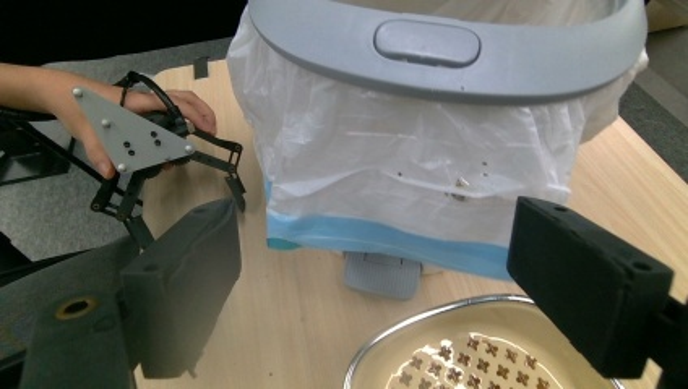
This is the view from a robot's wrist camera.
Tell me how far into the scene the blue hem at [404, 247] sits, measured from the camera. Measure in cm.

The camera is 18.4 cm from the blue hem at [404, 247].

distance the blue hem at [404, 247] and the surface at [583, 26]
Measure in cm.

Straight line: 12.3 cm.

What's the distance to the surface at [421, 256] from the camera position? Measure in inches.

That's 7.1 in.

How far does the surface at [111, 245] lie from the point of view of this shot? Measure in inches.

Depth: 18.2 in.

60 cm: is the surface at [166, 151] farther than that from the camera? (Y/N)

N.

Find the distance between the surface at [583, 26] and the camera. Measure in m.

It's 0.140 m away.

